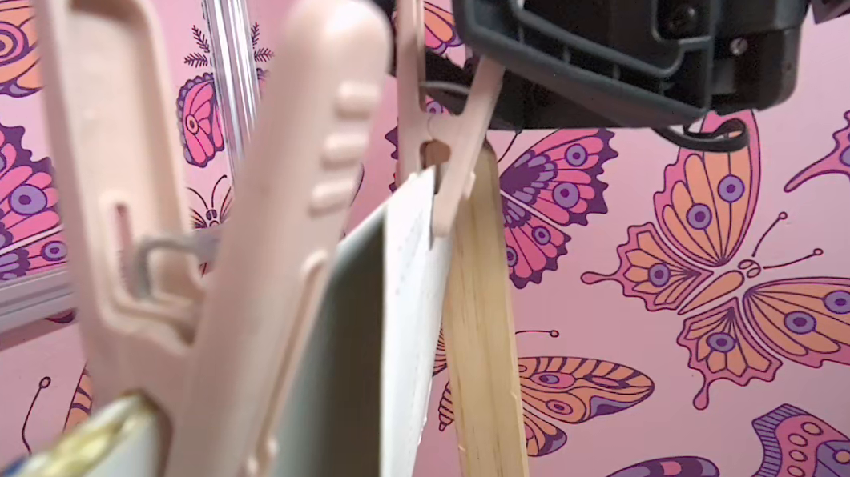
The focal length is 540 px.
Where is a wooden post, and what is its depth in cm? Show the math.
Pixel: (480, 318)
Endpoints: (461, 450), (525, 444)
Size in the image = √((525 - 461)² + (450 - 444)²) = 64 px
Actual size ≈ 2.6 cm
Depth = focal length · actual size / size in the image = 540 · 2.6 / 64 = 21.9 cm
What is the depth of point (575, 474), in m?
0.574
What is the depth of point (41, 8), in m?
0.058
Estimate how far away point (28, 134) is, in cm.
44.2
